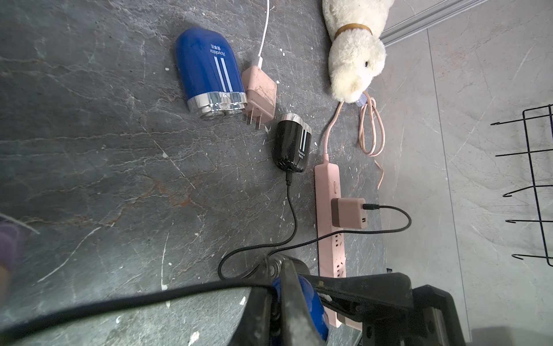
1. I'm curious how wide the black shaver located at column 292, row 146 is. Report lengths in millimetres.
51 millimetres.
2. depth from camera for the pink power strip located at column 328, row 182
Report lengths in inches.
12.3 inches.
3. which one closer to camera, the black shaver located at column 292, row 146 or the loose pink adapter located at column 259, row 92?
The loose pink adapter.
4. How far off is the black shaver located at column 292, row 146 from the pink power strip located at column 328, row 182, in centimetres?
10.8 centimetres.
